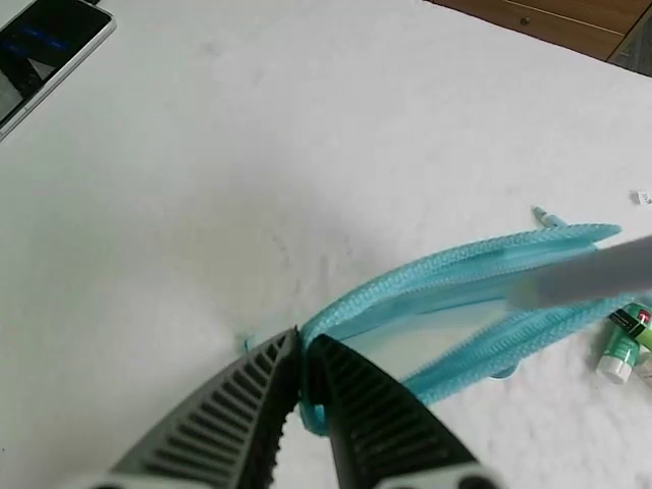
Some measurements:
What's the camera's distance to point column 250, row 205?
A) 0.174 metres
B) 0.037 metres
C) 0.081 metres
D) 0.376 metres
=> D
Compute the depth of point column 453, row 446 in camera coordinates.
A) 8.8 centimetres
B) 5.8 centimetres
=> A
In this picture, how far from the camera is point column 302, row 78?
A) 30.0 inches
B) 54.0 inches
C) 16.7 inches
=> C
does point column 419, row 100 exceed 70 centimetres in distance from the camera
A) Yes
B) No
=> B
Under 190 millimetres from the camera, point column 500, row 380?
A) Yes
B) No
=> B
